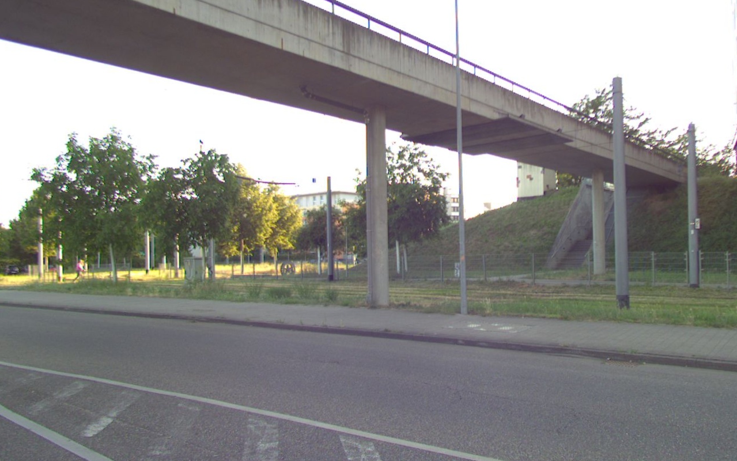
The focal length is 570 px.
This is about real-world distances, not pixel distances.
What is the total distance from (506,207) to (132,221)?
97.0 feet

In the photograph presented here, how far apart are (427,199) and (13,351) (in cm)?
2680

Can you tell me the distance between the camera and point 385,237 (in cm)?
1731

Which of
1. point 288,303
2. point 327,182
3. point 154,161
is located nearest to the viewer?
point 288,303

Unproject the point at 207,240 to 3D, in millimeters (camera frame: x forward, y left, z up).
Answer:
(26281, 7274, -463)

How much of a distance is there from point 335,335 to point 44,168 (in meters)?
21.0

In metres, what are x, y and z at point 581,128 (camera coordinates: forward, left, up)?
(25.32, -9.47, 4.41)

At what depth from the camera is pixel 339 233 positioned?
40.0 metres

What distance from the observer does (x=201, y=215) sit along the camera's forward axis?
23.4m

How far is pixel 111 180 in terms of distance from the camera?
27747 millimetres

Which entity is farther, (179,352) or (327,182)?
(327,182)

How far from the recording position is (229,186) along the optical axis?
24.3 m

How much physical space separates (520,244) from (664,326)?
29.6 metres

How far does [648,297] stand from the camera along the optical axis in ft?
66.8

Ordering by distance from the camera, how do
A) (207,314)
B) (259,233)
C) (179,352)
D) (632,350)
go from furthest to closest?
(259,233) > (207,314) > (179,352) > (632,350)

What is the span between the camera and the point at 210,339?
11.5m

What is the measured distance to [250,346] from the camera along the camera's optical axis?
1040 centimetres

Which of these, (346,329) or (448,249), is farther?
(448,249)

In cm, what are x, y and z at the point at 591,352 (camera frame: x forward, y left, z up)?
(904, -359, -191)

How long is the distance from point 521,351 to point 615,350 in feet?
4.97

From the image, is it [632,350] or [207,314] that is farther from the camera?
[207,314]

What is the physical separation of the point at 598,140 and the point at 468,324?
58.5 feet

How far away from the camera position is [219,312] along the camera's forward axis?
16810mm
